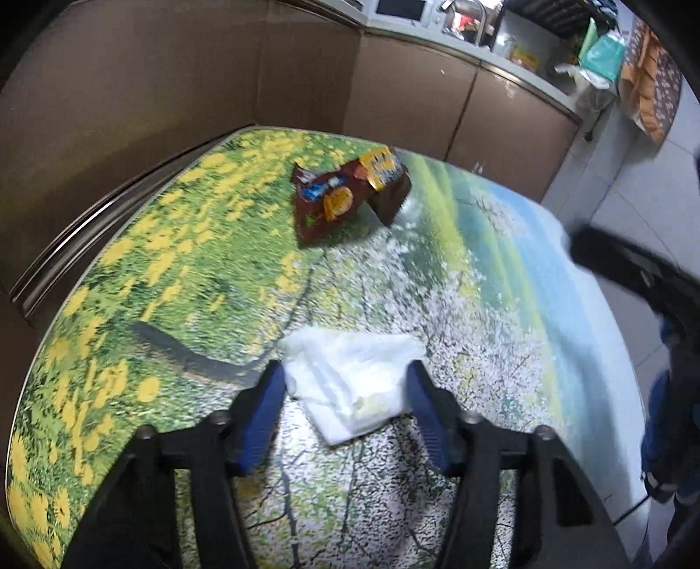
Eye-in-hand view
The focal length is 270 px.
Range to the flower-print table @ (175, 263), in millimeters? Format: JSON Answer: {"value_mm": 163}
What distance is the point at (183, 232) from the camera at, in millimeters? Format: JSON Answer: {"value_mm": 184}
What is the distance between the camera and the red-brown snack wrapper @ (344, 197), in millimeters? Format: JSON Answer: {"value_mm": 191}
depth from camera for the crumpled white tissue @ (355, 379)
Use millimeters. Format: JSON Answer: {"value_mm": 119}
